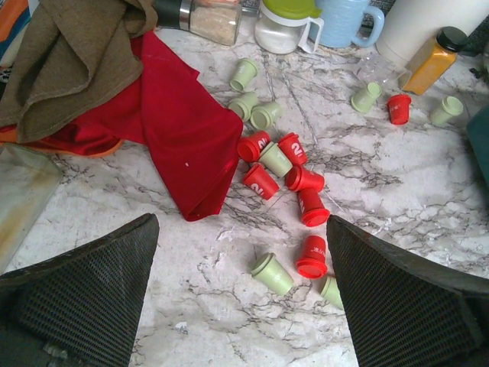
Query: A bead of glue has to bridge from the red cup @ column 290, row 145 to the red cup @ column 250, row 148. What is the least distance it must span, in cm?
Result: 1.1 cm
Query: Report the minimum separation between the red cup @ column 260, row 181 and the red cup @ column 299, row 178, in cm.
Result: 1.6 cm
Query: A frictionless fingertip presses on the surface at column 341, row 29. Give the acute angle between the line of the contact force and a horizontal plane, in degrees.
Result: 3°
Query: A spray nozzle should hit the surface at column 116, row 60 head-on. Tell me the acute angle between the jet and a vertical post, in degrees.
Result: 11°
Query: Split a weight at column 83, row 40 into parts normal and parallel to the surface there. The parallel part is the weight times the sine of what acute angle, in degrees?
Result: 16°
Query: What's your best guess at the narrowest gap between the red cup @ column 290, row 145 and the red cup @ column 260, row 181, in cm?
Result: 4.3 cm
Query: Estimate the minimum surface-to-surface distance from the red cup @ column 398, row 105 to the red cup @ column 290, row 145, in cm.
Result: 18.4 cm
